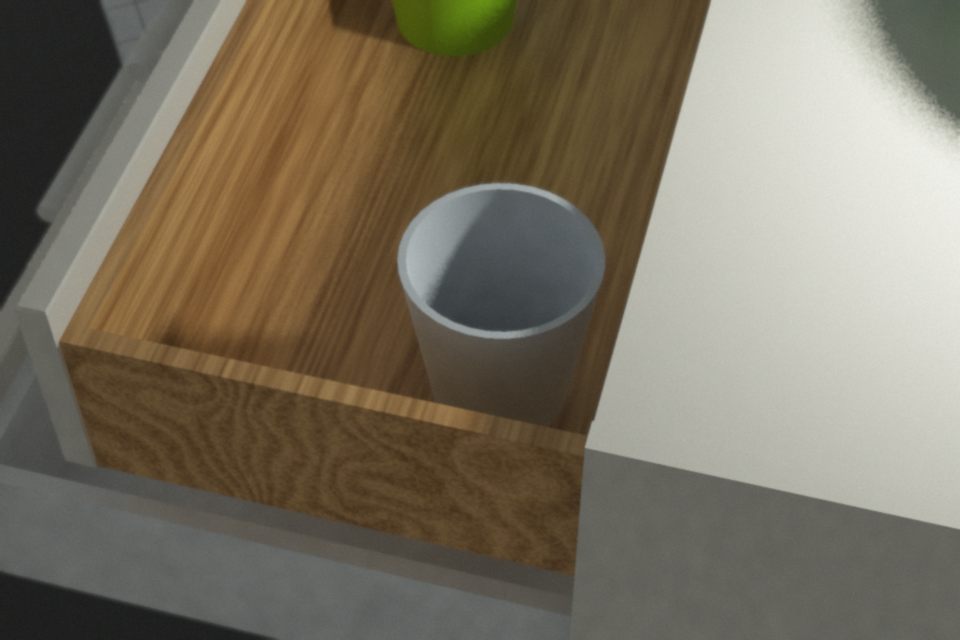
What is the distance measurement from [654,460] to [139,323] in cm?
21.7

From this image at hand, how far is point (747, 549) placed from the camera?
524 millimetres

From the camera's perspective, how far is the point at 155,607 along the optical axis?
0.707 m

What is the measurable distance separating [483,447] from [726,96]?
16.1 cm

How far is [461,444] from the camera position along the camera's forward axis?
55.4 centimetres

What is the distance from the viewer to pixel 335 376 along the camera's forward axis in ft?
2.139

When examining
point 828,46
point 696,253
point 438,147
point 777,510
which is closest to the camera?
point 777,510

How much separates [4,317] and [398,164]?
0.584 feet

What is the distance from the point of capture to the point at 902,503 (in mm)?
493

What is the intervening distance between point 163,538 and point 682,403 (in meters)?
0.243

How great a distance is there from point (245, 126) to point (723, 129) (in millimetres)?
208

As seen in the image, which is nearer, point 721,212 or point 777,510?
point 777,510

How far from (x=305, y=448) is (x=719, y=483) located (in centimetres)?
15.5

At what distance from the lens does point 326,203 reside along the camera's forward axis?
2.333 ft

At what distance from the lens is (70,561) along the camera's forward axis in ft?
2.282

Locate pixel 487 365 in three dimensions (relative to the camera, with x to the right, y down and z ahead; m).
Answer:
(0.003, 0.016, 0.581)

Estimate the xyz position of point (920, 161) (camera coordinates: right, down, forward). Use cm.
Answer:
(15.4, -5.5, 58.4)

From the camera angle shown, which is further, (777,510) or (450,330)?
(450,330)

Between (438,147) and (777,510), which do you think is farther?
(438,147)

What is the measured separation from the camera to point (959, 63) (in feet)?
2.021

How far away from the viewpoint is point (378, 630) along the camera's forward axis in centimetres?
66.9

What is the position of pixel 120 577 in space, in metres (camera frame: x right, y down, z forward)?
(-0.149, 0.107, 0.694)

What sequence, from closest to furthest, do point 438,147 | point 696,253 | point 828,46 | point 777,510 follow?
point 777,510
point 696,253
point 828,46
point 438,147
